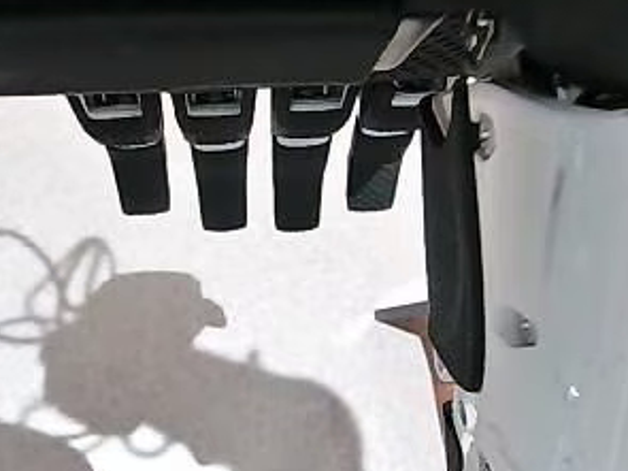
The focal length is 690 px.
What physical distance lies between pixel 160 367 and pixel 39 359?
9.5 centimetres

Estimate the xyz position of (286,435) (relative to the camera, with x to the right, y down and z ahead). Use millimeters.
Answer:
(-23, 161, 548)

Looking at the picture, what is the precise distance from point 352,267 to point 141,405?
21.7cm

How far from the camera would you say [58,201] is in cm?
56.9

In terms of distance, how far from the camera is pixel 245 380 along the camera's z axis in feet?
1.826

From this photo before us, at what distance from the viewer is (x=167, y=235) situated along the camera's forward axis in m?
0.583

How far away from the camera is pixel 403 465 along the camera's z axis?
56.0 cm

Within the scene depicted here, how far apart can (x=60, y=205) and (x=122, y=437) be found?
199 millimetres

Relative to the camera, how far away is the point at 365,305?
1.977 ft

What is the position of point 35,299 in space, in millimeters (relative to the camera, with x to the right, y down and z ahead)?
(-225, 51, 537)

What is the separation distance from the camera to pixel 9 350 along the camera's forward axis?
0.519 meters

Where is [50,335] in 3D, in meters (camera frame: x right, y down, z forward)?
(-0.210, 0.080, 0.530)

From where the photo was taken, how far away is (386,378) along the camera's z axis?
22.95 inches

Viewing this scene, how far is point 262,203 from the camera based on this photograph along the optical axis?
2.017 feet

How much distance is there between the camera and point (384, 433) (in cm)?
56.5
